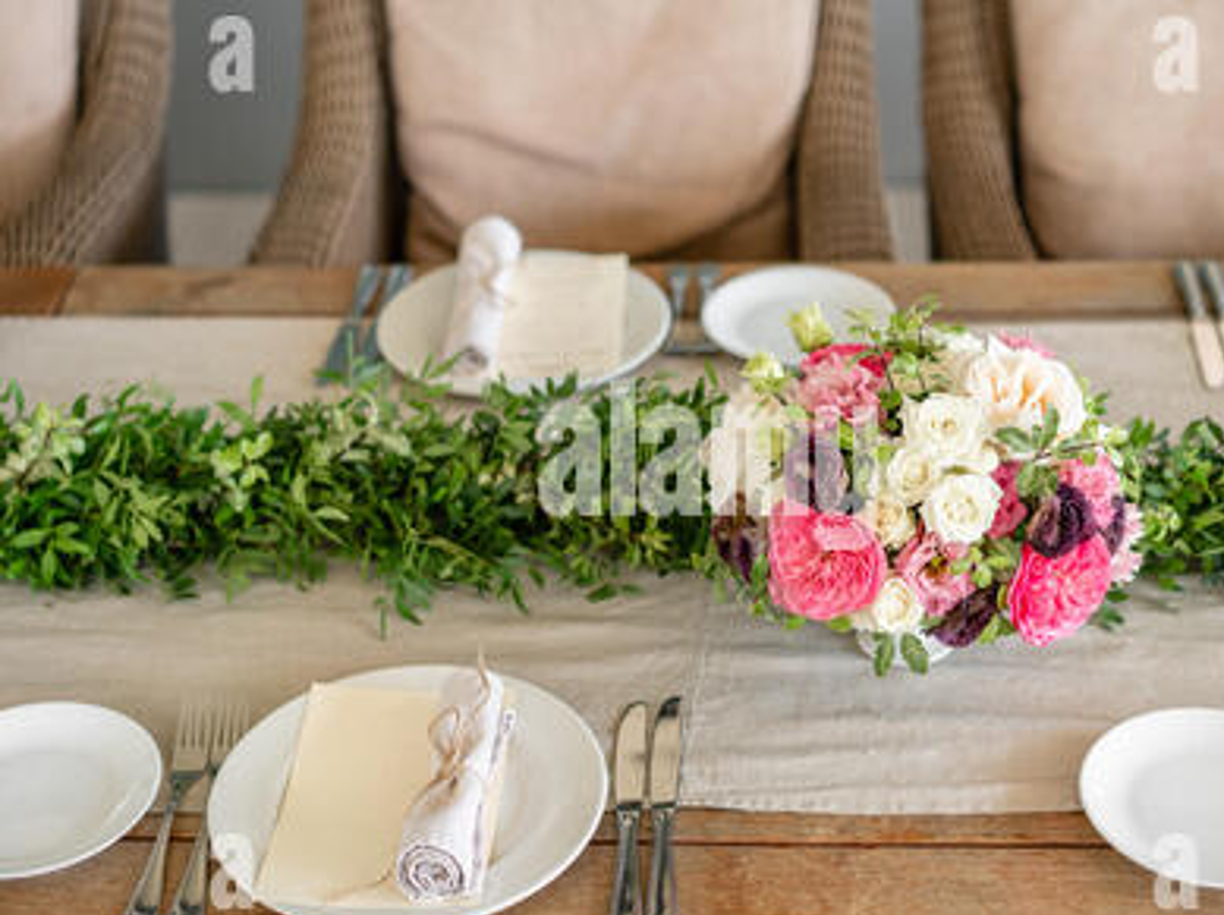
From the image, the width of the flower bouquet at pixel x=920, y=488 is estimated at 0.29 metres.
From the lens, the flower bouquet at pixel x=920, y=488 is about 1.48 metres away.
